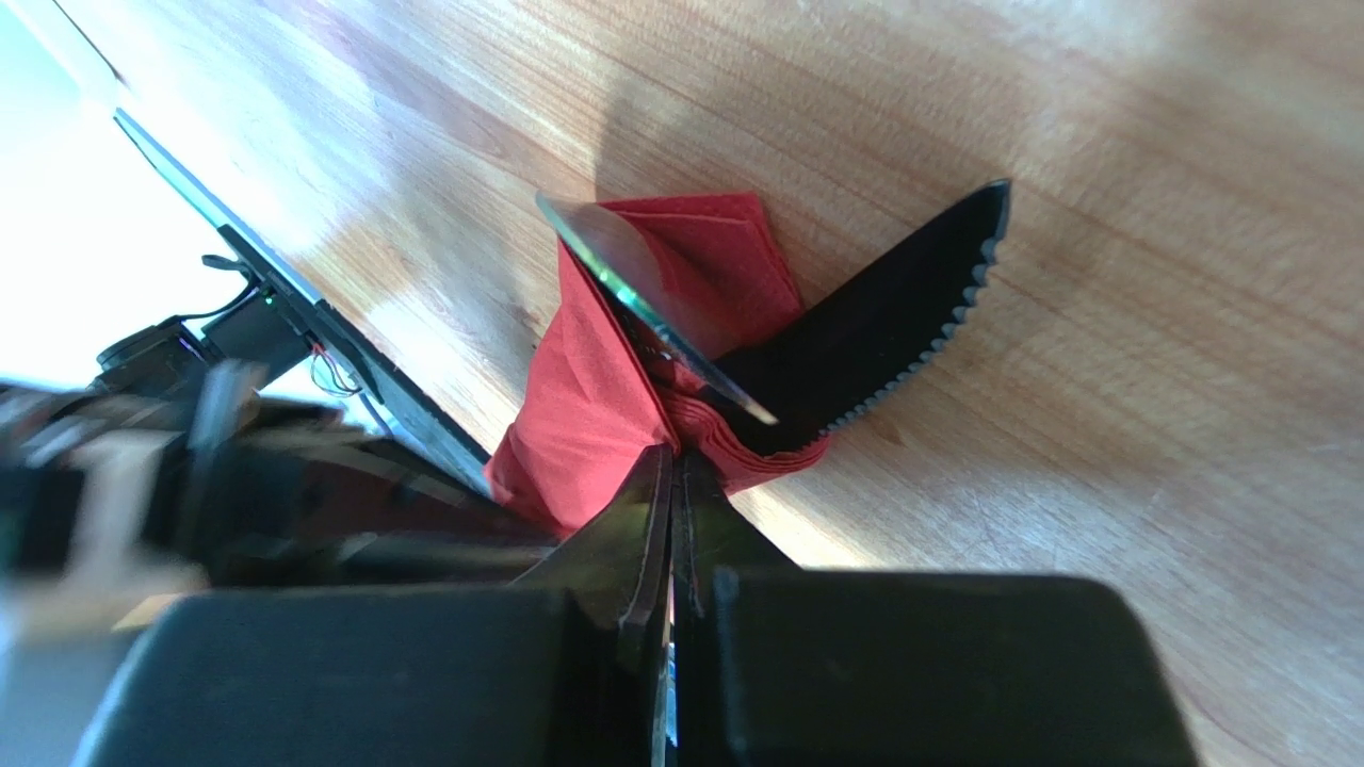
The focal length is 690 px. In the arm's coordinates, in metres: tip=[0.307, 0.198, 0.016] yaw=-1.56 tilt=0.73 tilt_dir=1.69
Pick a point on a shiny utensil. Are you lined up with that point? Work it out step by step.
Shiny utensil: pixel (640, 296)
Going straight down, the gripper lands at: (696, 434)
Gap right in the picture: about 0.003 m
Gap up in the picture: about 0.059 m
Picture right, in the arm's axes = (cos(yaw), sin(yaw)) = (cos(-1.56), sin(-1.56)) = (0.011, -1.000)
Picture up, in the arm's axes = (-sin(yaw), cos(yaw)) = (1.000, 0.011)
Move = gap right * picture right + gap up * picture up = 0.003 * (0.011, -1.000) + 0.059 * (1.000, 0.011) = (0.059, -0.002) m
Target = tip + move = (0.307, 0.198) + (0.059, -0.002) = (0.366, 0.196) m
Length of the move = sqrt(0.059^2 + (-0.002)^2) = 0.059 m
Lined up (within 0.02 m)? 0.059 >= 0.02, so no
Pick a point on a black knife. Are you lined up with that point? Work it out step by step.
Black knife: pixel (881, 328)
Going straight down, the gripper lands at: (696, 434)
Gap right in the picture: about 0.033 m
Gap up in the picture: about 0.068 m
Picture right, in the arm's axes = (cos(yaw), sin(yaw)) = (cos(-1.56), sin(-1.56)) = (0.011, -1.000)
Picture up, in the arm's axes = (-sin(yaw), cos(yaw)) = (1.000, 0.011)
Move = gap right * picture right + gap up * picture up = 0.033 * (0.011, -1.000) + 0.068 * (1.000, 0.011) = (0.068, -0.032) m
Target = tip + move = (0.307, 0.198) + (0.068, -0.032) = (0.375, 0.166) m
Length of the move = sqrt(0.068^2 + (-0.032)^2) = 0.075 m
Lined up (within 0.02 m)? 0.075 >= 0.02, so no
